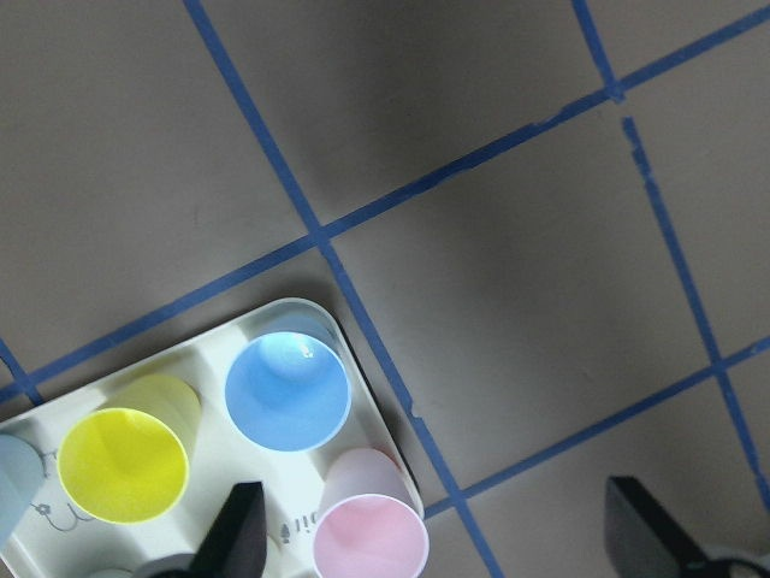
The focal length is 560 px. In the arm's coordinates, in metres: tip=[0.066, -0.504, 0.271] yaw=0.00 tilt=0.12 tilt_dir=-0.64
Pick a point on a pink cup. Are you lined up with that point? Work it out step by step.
Pink cup: at (369, 532)
Going straight down, the gripper lands at: (373, 304)
Offset right in the picture ≈ -0.008 m
Offset up in the picture ≈ -0.166 m
Picture right, in the arm's axes = (cos(yaw), sin(yaw)) = (cos(0.00), sin(0.00)) = (1.000, 0.000)
Picture up, in the arm's axes = (-sin(yaw), cos(yaw)) = (0.000, 1.000)
Move = offset right × picture right + offset up × picture up = -0.008 × (1.000, 0.000) + (-0.166) × (0.000, 1.000) = (-0.008, -0.166) m
Goal = tip + move = (0.066, -0.504) + (-0.008, -0.166) = (0.058, -0.670) m
Distance to move = √((-0.008)² + (-0.166)²) = 0.166 m
Lined up (within 0.02 m)? 0.166 ≥ 0.02, so no
